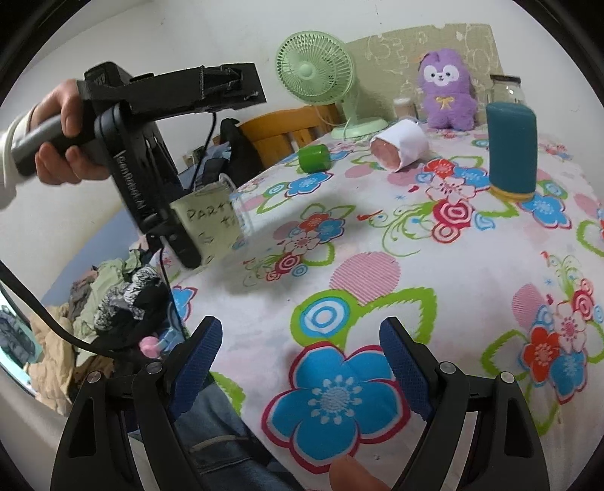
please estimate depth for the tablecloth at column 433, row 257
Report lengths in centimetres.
About 17.4 cm from the camera.
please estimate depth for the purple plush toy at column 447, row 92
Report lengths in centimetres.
About 34.1 cm from the camera.
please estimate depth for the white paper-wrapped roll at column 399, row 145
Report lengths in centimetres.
About 27.5 cm from the camera.
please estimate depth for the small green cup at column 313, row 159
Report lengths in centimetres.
About 39.9 cm from the camera.
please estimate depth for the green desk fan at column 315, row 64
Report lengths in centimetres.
About 40.6 cm from the camera.
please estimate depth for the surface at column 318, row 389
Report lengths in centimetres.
About 13.1 cm from the camera.
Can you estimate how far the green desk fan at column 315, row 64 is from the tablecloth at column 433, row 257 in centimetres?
The distance is about 51.9 cm.
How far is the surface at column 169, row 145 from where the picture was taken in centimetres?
It's roughly 117.3 cm from the lens.
